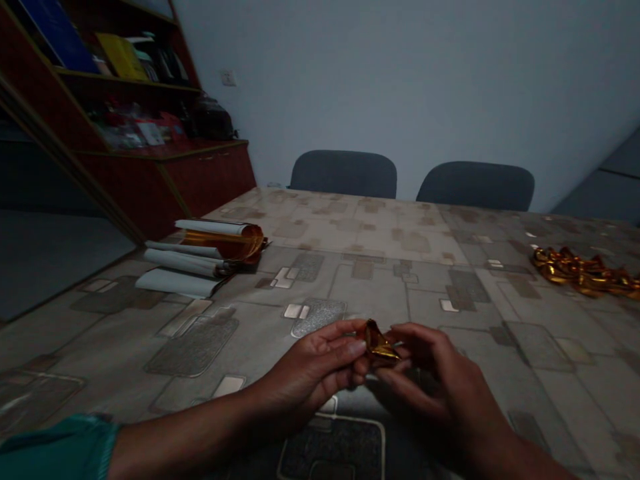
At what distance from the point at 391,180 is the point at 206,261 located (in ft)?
2.299

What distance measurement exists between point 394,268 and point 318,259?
151 millimetres

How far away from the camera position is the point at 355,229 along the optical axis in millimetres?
528

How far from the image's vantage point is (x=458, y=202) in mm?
686

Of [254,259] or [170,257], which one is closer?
[170,257]

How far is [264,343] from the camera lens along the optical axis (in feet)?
0.925

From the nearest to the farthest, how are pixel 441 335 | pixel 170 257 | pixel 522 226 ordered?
pixel 441 335, pixel 170 257, pixel 522 226

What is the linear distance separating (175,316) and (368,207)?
55.3 centimetres

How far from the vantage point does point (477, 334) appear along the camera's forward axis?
268 mm

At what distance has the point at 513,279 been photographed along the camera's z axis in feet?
1.178

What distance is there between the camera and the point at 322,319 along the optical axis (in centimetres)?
30.6

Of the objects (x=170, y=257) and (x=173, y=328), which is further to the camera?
(x=170, y=257)

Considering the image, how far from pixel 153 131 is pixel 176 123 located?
26.8 centimetres

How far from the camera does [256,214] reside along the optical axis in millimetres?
601

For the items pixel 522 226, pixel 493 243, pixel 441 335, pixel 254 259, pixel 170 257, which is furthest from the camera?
pixel 522 226

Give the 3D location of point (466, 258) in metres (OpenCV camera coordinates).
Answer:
(0.321, 0.055, 0.417)

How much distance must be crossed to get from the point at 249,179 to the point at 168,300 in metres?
1.735

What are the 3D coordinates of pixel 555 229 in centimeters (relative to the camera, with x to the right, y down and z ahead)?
(69.2, -3.9, 51.5)

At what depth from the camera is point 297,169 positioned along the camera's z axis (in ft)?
2.657

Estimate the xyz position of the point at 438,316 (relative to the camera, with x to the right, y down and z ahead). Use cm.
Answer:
(18.0, 15.4, 29.7)

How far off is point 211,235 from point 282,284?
198 mm

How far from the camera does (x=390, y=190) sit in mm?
781

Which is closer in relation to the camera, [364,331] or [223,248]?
[364,331]
